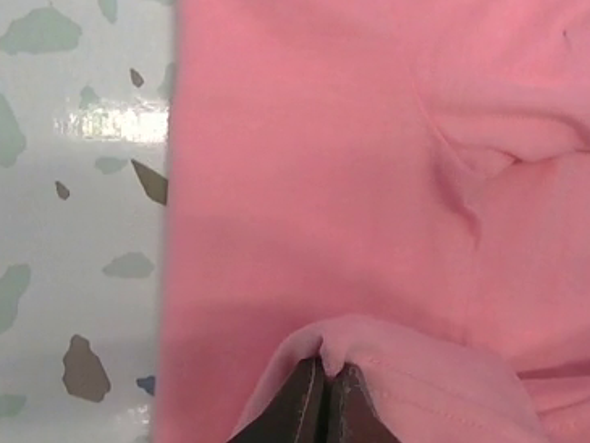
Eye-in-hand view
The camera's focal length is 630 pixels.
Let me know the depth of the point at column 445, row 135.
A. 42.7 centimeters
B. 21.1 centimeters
B.

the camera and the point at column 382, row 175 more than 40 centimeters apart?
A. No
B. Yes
A.

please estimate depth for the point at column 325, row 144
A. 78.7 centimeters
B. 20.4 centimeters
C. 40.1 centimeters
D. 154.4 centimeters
B.

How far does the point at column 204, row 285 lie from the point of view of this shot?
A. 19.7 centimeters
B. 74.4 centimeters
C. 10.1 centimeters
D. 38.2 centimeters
A.

